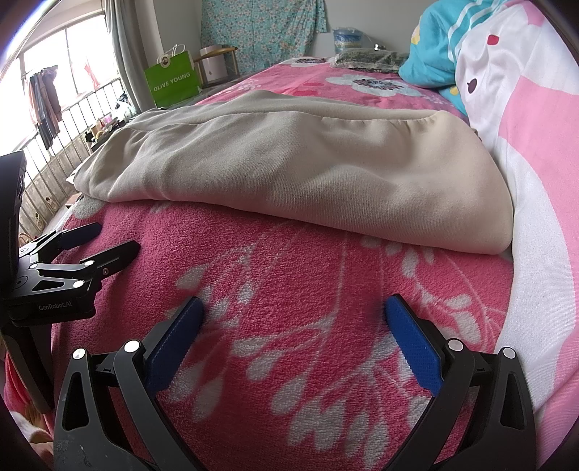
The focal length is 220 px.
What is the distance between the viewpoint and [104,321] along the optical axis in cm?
10.8

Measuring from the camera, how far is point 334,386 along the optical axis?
0.089 meters

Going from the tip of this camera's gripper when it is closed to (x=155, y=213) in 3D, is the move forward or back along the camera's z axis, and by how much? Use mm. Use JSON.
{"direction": "forward", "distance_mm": 38}

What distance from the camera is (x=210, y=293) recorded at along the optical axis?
0.407 feet

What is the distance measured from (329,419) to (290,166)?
14.1 centimetres

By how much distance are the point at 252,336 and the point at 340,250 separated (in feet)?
0.237

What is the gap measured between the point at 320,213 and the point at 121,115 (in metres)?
2.906

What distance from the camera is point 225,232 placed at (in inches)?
5.87

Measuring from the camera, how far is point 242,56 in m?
2.161

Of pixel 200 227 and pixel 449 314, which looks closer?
pixel 449 314

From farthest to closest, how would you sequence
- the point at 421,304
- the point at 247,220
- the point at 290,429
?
the point at 247,220 → the point at 421,304 → the point at 290,429

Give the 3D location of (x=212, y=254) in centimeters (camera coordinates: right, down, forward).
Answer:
(-5.0, 0.9, 13.9)

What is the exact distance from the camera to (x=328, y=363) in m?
0.097

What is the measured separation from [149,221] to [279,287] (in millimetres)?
125

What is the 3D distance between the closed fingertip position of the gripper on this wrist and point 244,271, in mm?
34

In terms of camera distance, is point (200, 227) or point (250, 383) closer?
point (250, 383)

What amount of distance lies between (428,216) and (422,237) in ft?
0.046

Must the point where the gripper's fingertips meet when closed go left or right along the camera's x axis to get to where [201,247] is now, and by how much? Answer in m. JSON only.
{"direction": "left", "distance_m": 0.060}

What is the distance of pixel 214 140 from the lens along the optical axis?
0.531 ft

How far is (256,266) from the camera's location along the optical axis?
0.134 meters

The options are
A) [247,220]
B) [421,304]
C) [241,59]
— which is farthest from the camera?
[241,59]

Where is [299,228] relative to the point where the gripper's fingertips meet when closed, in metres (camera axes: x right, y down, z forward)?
(0.005, -0.045, 0.021)

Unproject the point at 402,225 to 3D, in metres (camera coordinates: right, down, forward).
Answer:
(0.067, -0.009, 0.123)

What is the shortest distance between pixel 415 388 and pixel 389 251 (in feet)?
0.278

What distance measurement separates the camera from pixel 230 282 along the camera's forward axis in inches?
5.06

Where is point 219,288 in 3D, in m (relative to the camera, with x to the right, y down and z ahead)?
(-0.041, 0.028, 0.126)
